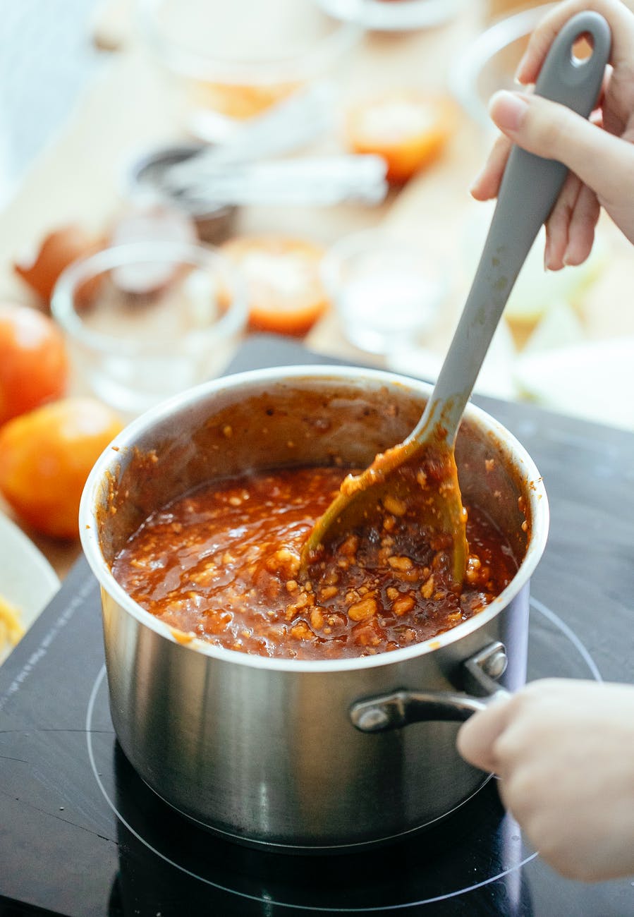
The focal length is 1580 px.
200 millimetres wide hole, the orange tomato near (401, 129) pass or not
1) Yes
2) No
1
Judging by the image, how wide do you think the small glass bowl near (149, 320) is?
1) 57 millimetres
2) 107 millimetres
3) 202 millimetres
2
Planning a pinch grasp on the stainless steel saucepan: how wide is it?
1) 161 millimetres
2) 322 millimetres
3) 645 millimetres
1
